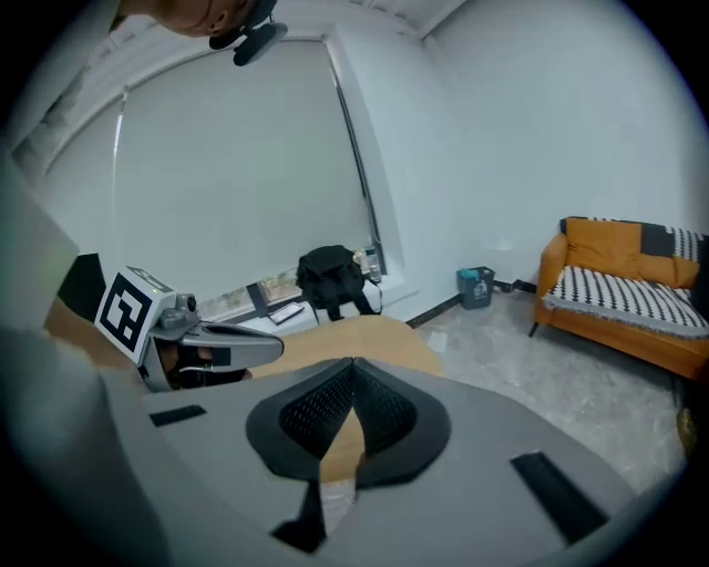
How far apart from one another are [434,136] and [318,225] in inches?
41.41

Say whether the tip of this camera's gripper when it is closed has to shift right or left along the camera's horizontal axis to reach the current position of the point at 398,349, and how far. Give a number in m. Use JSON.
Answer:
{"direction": "right", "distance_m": 0.114}

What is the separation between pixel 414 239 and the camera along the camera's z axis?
99.8 cm

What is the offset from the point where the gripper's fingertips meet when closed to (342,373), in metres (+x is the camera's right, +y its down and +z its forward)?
(-0.001, -0.001, -0.022)

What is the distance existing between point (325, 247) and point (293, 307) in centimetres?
42.0

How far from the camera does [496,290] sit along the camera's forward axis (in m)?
1.272

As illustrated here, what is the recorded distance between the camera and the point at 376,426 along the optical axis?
0.231 feet

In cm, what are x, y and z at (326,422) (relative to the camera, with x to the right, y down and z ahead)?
(-1.6, 7.4, 7.0)

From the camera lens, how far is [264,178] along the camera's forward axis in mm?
821

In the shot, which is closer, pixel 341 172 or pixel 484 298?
pixel 341 172

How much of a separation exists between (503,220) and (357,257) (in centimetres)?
126.8

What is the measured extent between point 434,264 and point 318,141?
1.136 metres

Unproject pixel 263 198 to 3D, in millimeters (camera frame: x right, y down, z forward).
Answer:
(-544, -466, 845)

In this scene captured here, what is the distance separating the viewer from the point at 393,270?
3.750 ft

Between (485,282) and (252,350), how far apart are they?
139.4 cm

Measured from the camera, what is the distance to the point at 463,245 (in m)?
1.191

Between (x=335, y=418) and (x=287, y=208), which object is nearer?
(x=335, y=418)

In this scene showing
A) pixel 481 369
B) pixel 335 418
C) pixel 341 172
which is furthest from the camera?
pixel 341 172

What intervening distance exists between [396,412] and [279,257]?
40.70 inches

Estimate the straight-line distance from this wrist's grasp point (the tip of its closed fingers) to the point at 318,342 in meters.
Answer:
0.459

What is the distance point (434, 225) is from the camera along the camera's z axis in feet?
3.405

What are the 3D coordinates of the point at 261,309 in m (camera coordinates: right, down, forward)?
(-0.598, 0.192, 0.967)

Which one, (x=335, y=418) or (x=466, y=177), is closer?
(x=335, y=418)

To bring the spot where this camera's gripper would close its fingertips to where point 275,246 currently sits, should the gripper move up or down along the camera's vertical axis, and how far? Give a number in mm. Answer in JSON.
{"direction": "up", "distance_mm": 248}

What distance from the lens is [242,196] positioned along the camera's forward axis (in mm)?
791

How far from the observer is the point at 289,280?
1.119m

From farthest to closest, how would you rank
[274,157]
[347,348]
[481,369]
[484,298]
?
[484,298] > [274,157] > [481,369] > [347,348]
